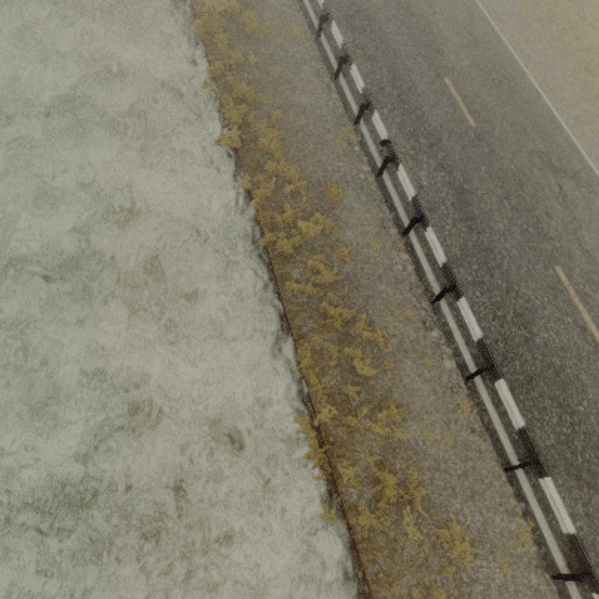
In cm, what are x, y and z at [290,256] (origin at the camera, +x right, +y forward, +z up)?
(-21, 1170, 109)

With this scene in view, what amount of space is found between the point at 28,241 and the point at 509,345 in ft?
38.2

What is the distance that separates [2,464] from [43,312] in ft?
10.3

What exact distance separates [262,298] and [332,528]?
5135 millimetres

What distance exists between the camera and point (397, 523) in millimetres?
9369

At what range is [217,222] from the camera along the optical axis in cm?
1230

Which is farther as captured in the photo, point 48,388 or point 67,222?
point 67,222

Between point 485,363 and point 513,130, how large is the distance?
337 inches

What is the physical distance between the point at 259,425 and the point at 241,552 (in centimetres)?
233

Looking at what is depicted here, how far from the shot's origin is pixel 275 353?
10913 mm

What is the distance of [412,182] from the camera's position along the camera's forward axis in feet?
43.2

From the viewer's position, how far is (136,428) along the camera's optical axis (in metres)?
9.89

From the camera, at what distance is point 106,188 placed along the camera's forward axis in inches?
485

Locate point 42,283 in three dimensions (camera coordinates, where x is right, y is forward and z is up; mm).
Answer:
(-5806, 10924, 399)

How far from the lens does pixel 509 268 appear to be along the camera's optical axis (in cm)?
1226

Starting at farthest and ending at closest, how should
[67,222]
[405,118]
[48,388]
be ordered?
[405,118] → [67,222] → [48,388]

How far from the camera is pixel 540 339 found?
1145 centimetres

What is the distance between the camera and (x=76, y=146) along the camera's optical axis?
1276 cm

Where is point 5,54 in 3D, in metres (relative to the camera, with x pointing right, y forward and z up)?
(-8.60, 13.82, 7.21)

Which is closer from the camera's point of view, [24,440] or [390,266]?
[24,440]

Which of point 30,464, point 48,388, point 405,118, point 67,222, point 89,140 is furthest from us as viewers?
point 405,118

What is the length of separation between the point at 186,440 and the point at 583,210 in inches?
498

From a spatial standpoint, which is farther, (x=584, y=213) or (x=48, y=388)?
(x=584, y=213)
